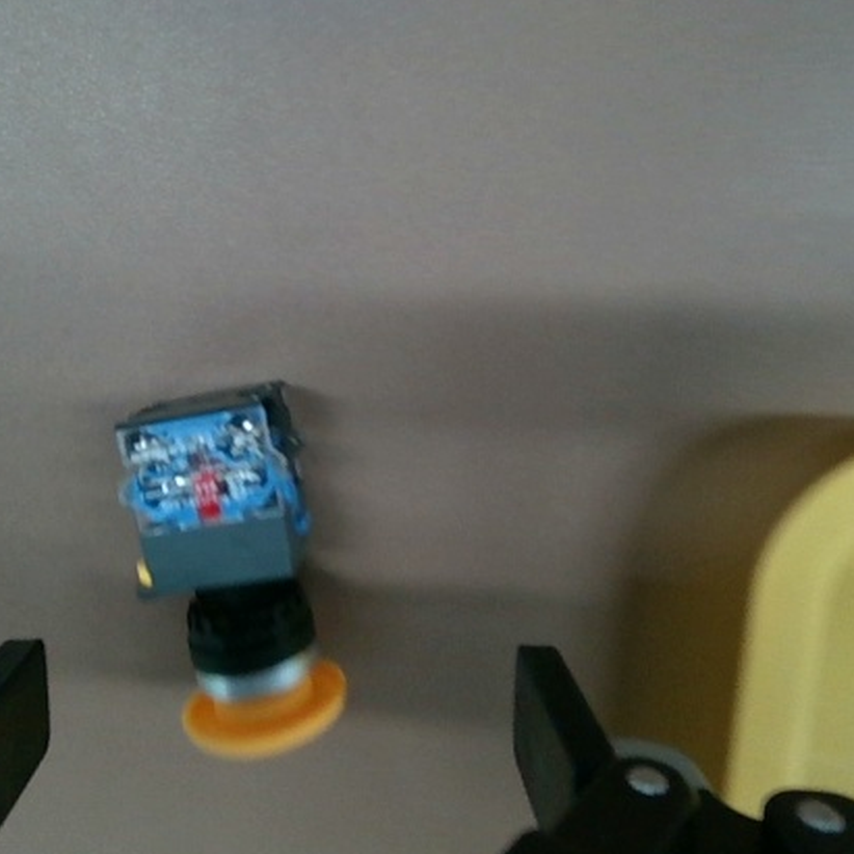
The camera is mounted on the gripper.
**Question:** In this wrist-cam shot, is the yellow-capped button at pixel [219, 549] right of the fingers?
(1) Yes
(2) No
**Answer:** (2)

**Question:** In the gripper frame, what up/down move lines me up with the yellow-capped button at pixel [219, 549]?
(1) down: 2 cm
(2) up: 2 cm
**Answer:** (2)

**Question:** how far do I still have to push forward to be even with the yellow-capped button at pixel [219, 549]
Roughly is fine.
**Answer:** 1 cm

